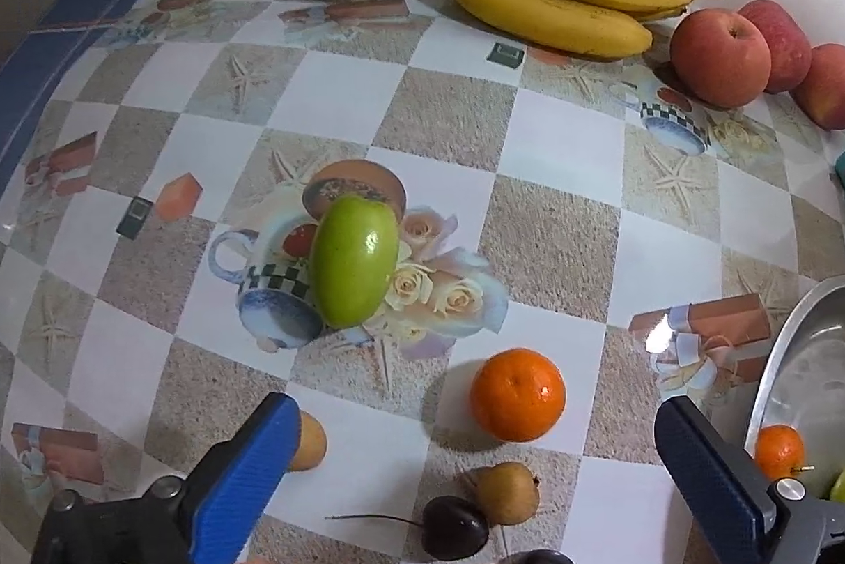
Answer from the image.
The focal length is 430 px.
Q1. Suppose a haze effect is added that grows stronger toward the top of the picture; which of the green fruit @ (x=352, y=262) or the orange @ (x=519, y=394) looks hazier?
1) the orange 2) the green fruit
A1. 2)

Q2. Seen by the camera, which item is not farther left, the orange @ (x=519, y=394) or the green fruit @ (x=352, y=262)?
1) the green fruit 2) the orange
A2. 2)

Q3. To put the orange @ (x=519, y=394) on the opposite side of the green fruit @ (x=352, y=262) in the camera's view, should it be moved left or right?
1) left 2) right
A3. 1)

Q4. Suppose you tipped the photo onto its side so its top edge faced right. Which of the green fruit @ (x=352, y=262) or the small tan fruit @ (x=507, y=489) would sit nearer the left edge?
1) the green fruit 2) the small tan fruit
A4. 2)

